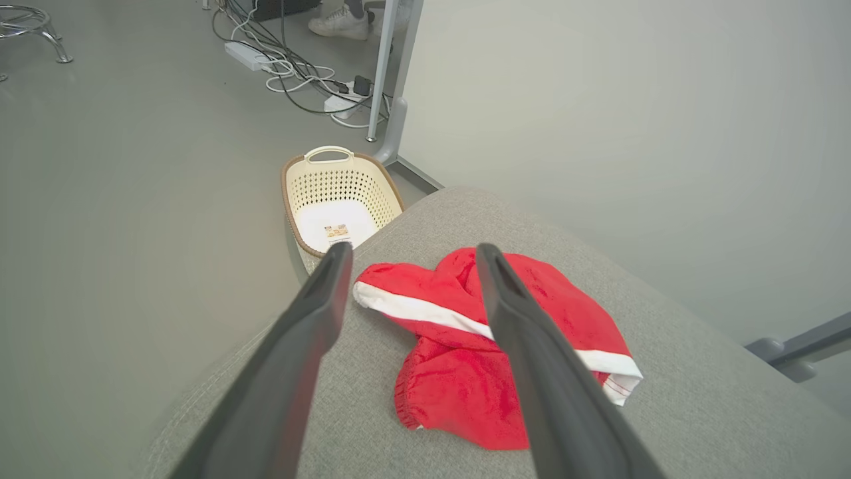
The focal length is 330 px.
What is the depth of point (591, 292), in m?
0.387
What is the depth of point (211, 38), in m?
1.444
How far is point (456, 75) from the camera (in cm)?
73.3
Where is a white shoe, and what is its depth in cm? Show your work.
Position in the image: (338, 25)
Endpoints: (316, 18), (367, 24)
Apparent size = √((367 − 316)² + (24 − 18)²) = 51 px
Real size ≈ 27.2 cm
Depth = focal length × real size ÷ apparent size = 330 × 27.2 ÷ 51 = 176.0 cm
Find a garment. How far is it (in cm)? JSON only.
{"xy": [456, 393], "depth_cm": 24.0}
